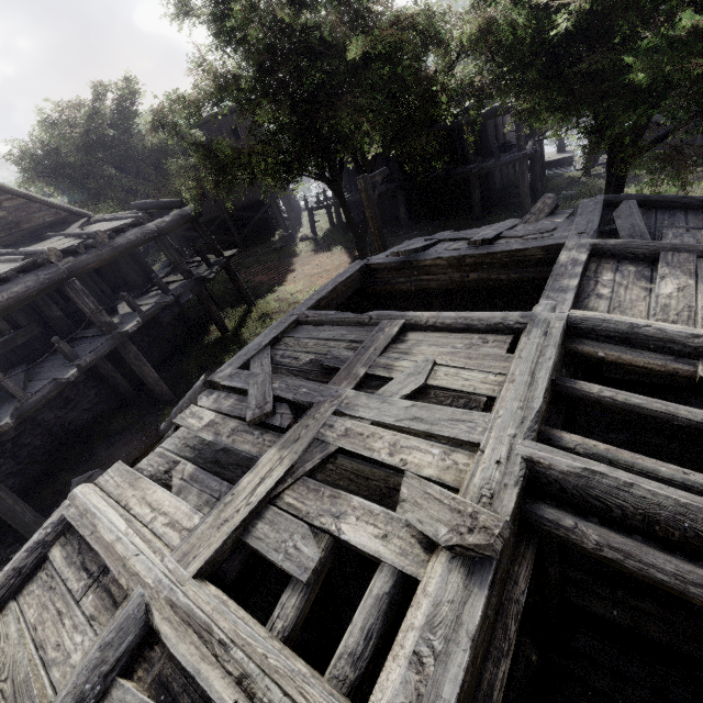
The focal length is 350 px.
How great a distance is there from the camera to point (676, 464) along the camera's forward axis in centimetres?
552

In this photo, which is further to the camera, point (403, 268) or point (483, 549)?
point (403, 268)

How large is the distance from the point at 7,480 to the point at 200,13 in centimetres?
1649

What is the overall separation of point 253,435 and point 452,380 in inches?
101

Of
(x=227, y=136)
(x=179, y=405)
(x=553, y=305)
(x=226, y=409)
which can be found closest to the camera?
(x=553, y=305)

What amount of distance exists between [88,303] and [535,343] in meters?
11.6

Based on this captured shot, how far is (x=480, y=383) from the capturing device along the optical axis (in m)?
3.98

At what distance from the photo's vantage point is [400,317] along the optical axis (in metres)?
5.59

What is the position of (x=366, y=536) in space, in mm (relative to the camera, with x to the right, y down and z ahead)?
(123, 1533, 2912)

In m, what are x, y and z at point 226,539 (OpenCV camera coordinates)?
(-1.13, 1.71, 3.19)

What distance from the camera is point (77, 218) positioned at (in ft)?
41.9

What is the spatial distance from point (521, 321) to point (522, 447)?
6.80 ft

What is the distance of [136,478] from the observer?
450cm

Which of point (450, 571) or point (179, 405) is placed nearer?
point (450, 571)

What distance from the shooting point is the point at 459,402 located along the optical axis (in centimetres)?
386

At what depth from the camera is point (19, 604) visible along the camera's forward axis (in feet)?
12.3

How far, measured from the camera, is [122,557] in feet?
11.0

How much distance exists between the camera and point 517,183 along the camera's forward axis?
74.9 feet

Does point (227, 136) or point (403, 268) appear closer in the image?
point (403, 268)

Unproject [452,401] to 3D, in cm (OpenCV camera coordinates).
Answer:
(112, 56, 391)

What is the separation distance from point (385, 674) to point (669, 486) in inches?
104

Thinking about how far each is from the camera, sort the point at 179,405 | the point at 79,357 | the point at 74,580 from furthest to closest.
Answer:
the point at 79,357 > the point at 179,405 > the point at 74,580

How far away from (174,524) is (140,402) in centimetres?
1036
